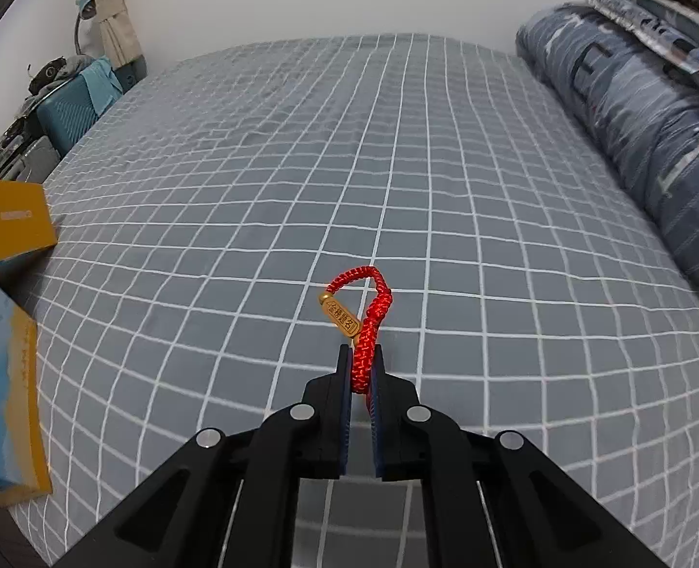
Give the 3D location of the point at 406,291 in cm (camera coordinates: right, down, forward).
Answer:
(4.7, 0.6, 24.4)

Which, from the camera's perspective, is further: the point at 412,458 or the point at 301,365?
the point at 301,365

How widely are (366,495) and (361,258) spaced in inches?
7.61

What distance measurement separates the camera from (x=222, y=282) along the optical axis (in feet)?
0.850

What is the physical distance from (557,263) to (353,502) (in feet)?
0.924

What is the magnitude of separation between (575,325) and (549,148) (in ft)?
1.219

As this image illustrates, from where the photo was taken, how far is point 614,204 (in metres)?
0.319

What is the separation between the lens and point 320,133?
0.429 metres

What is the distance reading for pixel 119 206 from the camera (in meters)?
0.361

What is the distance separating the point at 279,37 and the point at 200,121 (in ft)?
1.716

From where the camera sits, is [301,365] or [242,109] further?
[242,109]

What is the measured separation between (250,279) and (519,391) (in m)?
0.240

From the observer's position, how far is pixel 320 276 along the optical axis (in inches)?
10.13

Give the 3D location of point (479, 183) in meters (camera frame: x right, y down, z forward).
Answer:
(0.164, -0.128, 0.339)

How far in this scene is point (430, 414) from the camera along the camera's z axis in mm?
77

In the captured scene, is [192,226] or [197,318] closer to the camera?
[197,318]

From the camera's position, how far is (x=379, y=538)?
135mm

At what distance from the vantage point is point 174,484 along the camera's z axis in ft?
0.162

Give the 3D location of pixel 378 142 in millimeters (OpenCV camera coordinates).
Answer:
(41, -211, 409)

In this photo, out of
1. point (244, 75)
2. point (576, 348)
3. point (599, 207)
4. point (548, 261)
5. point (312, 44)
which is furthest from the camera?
point (312, 44)

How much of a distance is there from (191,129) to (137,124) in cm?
29.1

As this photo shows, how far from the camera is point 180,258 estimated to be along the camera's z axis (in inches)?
11.11

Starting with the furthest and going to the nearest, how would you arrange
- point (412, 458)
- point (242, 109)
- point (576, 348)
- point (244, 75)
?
point (244, 75) > point (242, 109) > point (576, 348) > point (412, 458)
